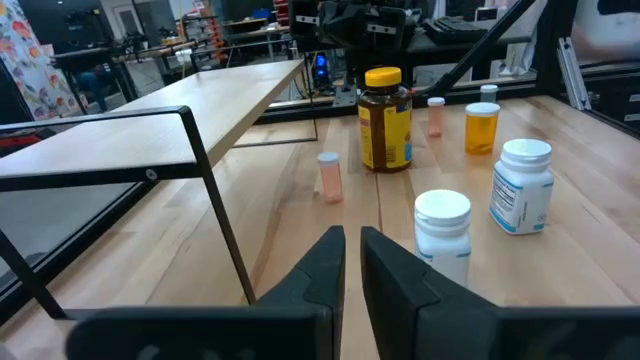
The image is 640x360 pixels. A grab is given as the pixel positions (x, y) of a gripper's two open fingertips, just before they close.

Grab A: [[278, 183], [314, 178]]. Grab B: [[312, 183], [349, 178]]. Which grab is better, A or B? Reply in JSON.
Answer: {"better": "B", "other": "misses"}

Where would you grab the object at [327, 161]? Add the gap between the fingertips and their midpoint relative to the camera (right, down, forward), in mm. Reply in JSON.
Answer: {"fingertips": [[313, 180], [348, 176]], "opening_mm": 44, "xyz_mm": [10, -6, 412]}

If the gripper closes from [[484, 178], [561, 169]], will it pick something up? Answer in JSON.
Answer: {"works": true}

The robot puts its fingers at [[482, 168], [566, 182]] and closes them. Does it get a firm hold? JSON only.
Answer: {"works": true}

